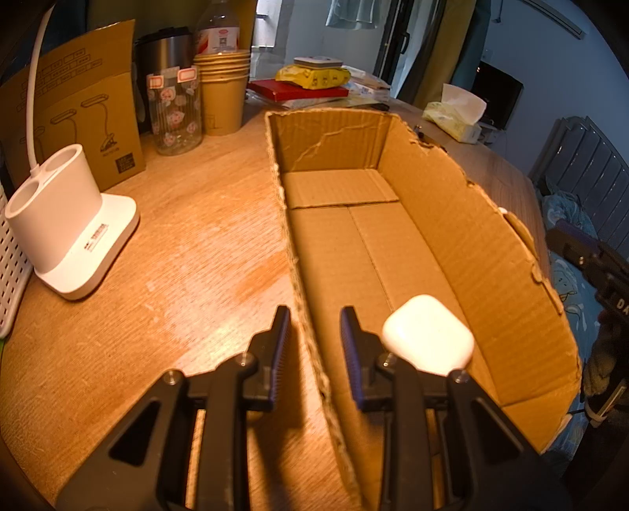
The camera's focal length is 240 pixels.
Question: Please give distance of the open cardboard box at pixel (x=472, y=244) from the white earbud case at pixel (x=429, y=340). Measure in inches.
Answer: The white earbud case at pixel (x=429, y=340) lies at a distance from the open cardboard box at pixel (x=472, y=244) of about 2.9 in.

Question: Find the distance between the open cardboard box at pixel (x=472, y=244) and the camera. Measure in inches.
Answer: The picture puts the open cardboard box at pixel (x=472, y=244) at a depth of 5.3 in.

Question: Estimate depth: the white earbud case at pixel (x=429, y=340). Measure in inches.
Answer: The white earbud case at pixel (x=429, y=340) lies at roughly 4.3 in from the camera.

Question: Looking at this photo, is the spot at pixel (x=314, y=283) farther from the camera than the spot at pixel (x=422, y=115)?
Answer: No

